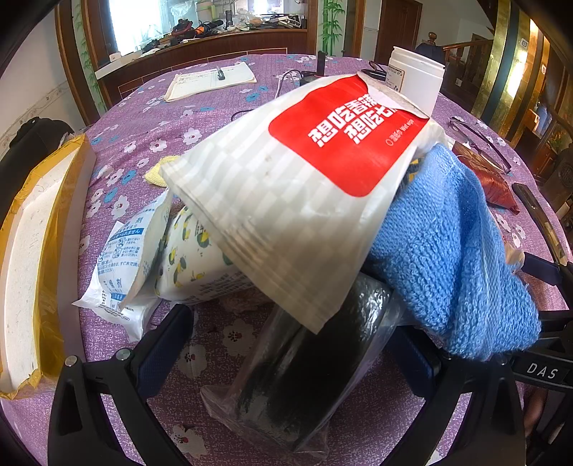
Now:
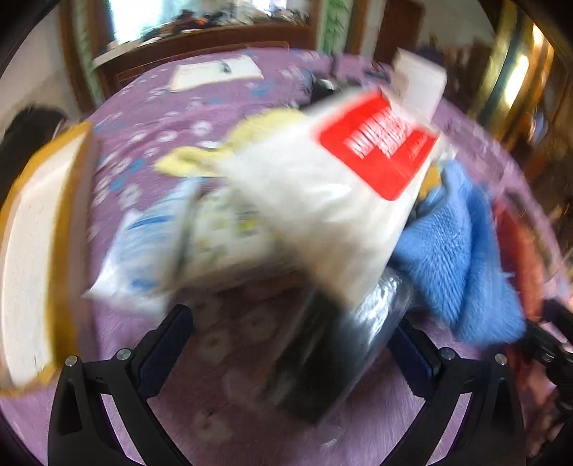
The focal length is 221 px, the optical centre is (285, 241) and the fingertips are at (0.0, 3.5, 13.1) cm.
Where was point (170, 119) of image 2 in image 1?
[160, 129]
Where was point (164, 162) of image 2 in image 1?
[153, 173]
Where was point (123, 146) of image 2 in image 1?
[116, 157]
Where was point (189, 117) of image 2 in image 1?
[179, 126]
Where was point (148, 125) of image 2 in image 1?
[141, 136]
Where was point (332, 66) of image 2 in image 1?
[319, 64]
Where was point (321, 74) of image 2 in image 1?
[309, 74]
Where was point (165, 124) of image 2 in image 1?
[155, 134]
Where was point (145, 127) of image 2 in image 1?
[138, 138]
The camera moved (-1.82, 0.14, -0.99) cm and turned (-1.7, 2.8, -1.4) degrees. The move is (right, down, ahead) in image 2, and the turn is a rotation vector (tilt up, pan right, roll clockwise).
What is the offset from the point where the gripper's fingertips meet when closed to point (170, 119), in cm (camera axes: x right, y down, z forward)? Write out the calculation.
In image 1: (160, 129)
Lens distortion: too large to triangulate
Depth by eye ≈ 20.8 cm
Right of the camera ≈ -13.7 cm
Down from the camera ≈ -14.5 cm
From the fingertips = (right, down, depth) − fingertips = (-13.7, -14.5, 20.8) − (0.0, 3.5, 13.1) = (-13.7, -18.0, 7.7) cm
Is that point where the fingertips would close? no
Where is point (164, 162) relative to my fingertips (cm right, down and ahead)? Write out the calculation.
In image 1: (153, 173)
Lens distortion: too large to triangulate
Depth by eye ≈ 16.2 cm
Right of the camera ≈ -10.5 cm
Down from the camera ≈ -6.8 cm
From the fingertips = (right, down, depth) − fingertips = (-10.5, -6.8, 16.2) − (0.0, 3.5, 13.1) = (-10.5, -10.3, 3.1) cm
Is that point where the fingertips would close? no
